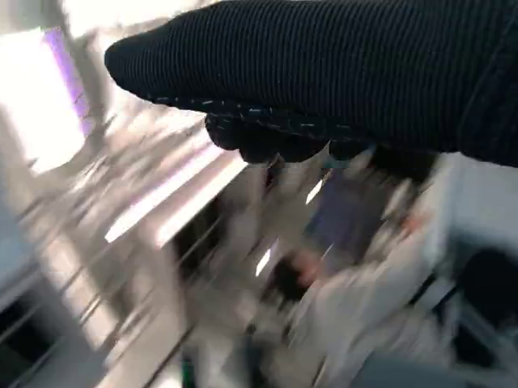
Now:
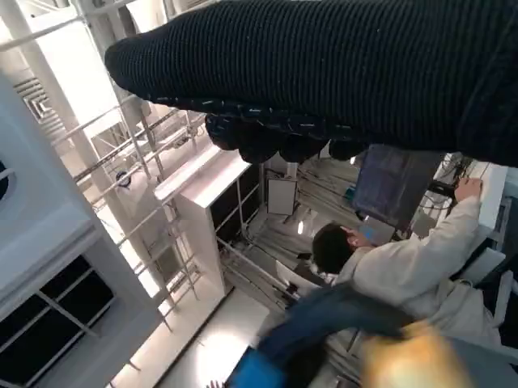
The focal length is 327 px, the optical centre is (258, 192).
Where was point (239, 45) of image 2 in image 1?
on the gripper
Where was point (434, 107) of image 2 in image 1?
on the gripper
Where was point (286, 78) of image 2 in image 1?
on the gripper
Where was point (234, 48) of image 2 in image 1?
on the gripper
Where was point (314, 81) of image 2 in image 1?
on the gripper
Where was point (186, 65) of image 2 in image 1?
on the gripper
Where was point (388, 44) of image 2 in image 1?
on the gripper
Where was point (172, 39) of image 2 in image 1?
on the gripper
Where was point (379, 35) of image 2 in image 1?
on the gripper
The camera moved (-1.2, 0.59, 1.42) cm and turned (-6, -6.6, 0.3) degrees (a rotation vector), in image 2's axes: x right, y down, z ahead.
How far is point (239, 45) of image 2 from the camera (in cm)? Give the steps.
Match in image 1: it moves with the camera, so can't triangulate
Depth by eye ≈ 7.2 cm
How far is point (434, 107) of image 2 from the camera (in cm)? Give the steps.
Match in image 1: it moves with the camera, so can't triangulate
Depth by eye ≈ 5.9 cm
